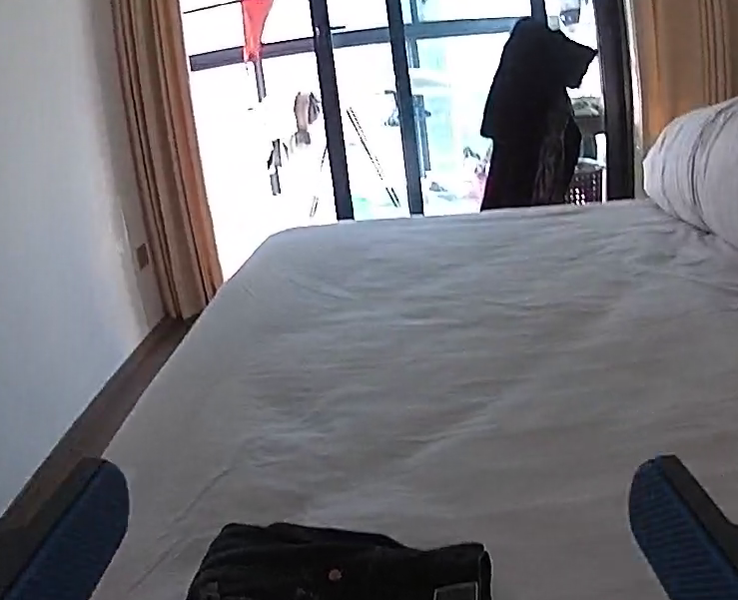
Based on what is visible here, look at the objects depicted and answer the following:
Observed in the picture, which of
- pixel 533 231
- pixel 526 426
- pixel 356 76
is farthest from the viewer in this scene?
pixel 356 76

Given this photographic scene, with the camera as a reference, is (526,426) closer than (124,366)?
Yes

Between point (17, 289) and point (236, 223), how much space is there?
158.2 cm

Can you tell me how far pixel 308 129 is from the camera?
114.94 inches

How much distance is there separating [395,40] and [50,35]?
1.580 meters

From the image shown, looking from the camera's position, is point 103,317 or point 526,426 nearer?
point 526,426

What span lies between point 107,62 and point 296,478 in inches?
78.51

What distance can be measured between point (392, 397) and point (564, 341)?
277 millimetres

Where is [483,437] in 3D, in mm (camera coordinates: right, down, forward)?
(126, 152, 658)

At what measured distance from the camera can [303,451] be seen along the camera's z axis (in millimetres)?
671

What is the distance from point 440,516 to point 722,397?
40.1cm

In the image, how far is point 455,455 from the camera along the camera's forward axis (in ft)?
2.074

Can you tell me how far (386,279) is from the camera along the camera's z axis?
1.187 m

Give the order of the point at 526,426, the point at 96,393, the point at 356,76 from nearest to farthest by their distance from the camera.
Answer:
1. the point at 526,426
2. the point at 96,393
3. the point at 356,76

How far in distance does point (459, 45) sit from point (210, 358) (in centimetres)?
226.9

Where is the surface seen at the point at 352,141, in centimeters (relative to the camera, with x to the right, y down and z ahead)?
(-8.1, -75.5, 287.3)

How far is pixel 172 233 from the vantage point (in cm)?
244.2

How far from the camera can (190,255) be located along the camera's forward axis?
2.525 metres

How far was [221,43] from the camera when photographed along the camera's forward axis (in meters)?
2.815

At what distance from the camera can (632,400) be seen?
697 millimetres

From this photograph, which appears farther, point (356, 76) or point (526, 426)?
point (356, 76)

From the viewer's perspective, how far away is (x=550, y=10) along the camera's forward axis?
2.473 m

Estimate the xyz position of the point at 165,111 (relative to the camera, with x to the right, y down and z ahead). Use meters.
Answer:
(-0.811, -0.744, 2.275)
